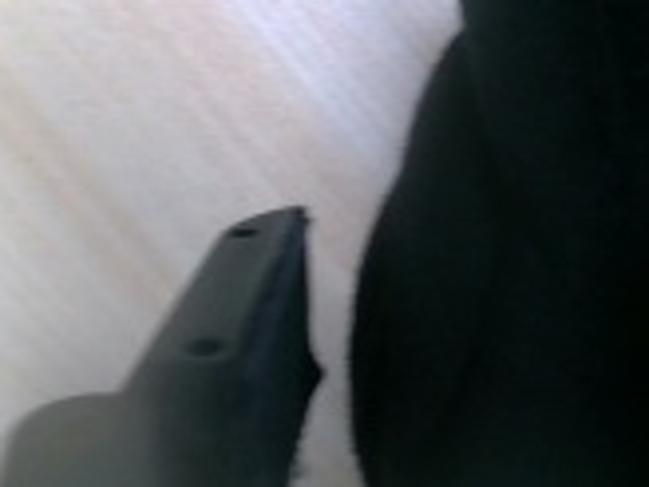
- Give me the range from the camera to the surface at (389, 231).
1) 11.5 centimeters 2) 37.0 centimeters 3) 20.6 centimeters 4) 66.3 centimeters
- 1) 11.5 centimeters
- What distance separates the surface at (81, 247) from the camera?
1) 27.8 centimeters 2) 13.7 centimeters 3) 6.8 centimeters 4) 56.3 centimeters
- 2) 13.7 centimeters
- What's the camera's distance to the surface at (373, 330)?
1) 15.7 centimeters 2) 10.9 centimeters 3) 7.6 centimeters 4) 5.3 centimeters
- 2) 10.9 centimeters
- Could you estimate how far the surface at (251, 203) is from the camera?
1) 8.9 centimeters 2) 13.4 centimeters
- 2) 13.4 centimeters
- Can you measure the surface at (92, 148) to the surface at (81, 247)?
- 1.5 centimeters
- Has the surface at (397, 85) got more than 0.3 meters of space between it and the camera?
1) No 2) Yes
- 1) No
